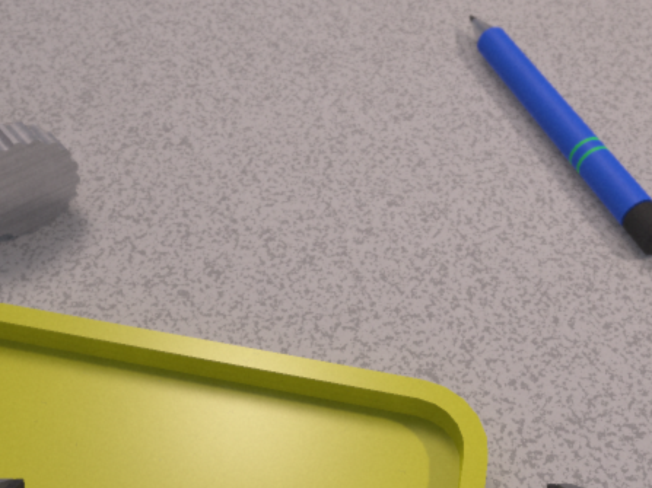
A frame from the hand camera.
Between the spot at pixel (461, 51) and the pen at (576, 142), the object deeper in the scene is the spot at pixel (461, 51).
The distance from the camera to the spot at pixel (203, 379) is 181 millimetres.
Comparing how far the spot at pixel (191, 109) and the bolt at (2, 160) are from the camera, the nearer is the bolt at (2, 160).
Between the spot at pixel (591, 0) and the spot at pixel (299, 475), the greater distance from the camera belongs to the spot at pixel (591, 0).
